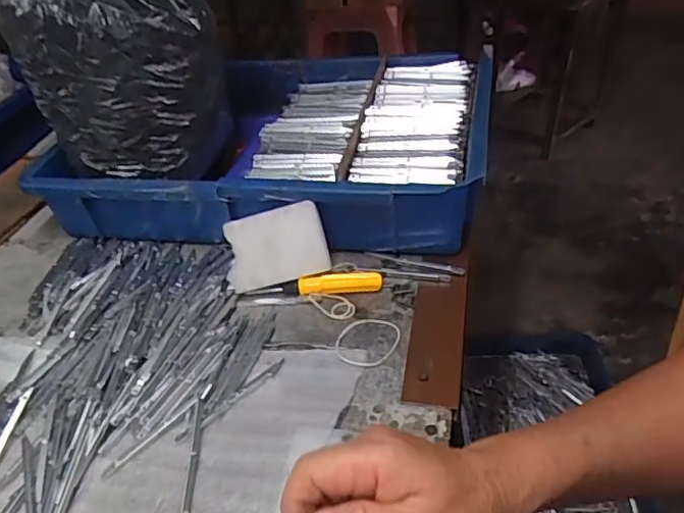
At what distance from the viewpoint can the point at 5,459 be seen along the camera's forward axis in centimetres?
36.9

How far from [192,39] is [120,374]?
0.29 metres

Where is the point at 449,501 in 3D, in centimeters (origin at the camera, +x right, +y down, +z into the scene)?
(4.7, 10.9, 25.0)

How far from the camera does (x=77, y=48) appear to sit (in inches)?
18.14

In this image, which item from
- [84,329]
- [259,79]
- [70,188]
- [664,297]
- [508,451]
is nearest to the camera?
[508,451]

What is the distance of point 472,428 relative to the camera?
1.03m

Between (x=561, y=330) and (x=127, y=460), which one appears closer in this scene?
(x=127, y=460)

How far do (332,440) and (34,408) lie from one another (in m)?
0.22

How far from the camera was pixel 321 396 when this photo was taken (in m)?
0.39

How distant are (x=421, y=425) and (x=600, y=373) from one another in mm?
875

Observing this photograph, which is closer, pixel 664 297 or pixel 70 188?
pixel 70 188

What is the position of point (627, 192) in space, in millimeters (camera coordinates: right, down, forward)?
(730, -162, 1507)

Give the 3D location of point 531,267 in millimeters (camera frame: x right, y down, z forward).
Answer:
(434, 28, 1330)

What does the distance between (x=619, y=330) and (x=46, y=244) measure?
3.547 feet

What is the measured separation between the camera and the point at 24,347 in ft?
1.49

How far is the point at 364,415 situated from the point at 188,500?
0.12m

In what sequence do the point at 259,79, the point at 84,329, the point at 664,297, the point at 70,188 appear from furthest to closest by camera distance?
the point at 664,297 > the point at 259,79 > the point at 70,188 > the point at 84,329

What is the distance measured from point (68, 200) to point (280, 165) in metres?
0.20

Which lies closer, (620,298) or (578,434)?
(578,434)

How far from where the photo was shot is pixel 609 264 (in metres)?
1.32

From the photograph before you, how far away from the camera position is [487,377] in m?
1.09

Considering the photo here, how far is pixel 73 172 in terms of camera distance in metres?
0.55

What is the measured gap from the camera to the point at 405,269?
0.48 meters
